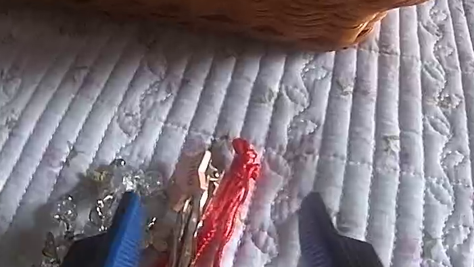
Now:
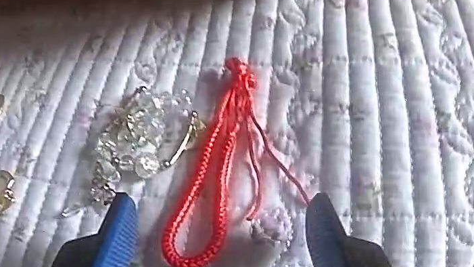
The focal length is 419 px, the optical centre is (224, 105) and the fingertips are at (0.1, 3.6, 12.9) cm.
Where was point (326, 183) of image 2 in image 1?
out of view
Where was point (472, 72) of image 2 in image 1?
[467, 195]
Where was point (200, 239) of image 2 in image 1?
out of view
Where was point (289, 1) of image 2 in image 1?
[295, 74]
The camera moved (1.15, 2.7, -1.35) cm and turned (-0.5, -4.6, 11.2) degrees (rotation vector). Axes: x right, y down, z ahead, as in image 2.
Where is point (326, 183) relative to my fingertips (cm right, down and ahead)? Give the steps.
In image 1: out of view, so can't triangulate
Depth by eye ≈ 13.9 cm
Right of the camera ≈ 3.5 cm
Down from the camera ≈ 2.7 cm
Offset = (right, down, depth) - fingertips = (3.5, 2.7, 13.9) - (0.1, 3.6, 12.9) = (3.4, -0.9, 1.0) cm
If I closed now, would that point be between the fingertips? maybe
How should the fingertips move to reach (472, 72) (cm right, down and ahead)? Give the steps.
In image 1: (467, 195)
Lens distortion: too large to triangulate
Depth by eye ≈ 14.8 cm
Right of the camera ≈ 10.1 cm
Down from the camera ≈ -1.3 cm
Offset = (right, down, depth) - fingertips = (10.1, -1.3, 14.8) - (0.1, 3.6, 12.9) = (10.0, -4.9, 1.9) cm
If I closed now, would that point be between the fingertips? no
